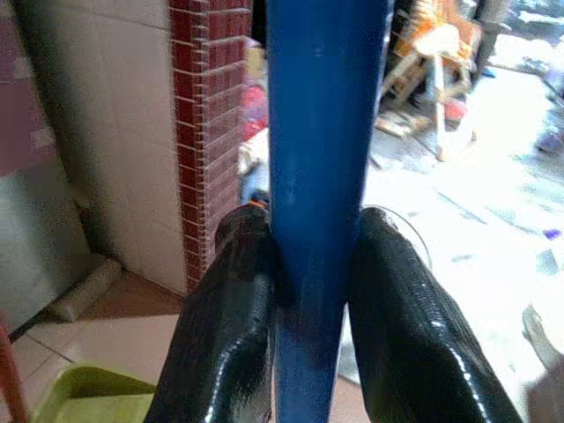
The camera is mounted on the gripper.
I'd like the distance from the camera to the point at (329, 250). [cm] A rough figure will do. Don't use digits.
eight centimetres
I'd like the distance from the camera to the point at (307, 253). [cm] A rough figure will do. Don't use digits.
eight centimetres
I'd like the distance from the camera to the point at (483, 329). [cm] A rough figure will do. Don't use digits.
one hundred five centimetres
I'd like the distance from the camera to the point at (533, 293). [cm] A rough figure will do. Don't use digits.
one hundred eighteen centimetres
I'd like the distance from the camera to the point at (288, 215). [cm] A rough figure will do. Don't use digits.
eight centimetres
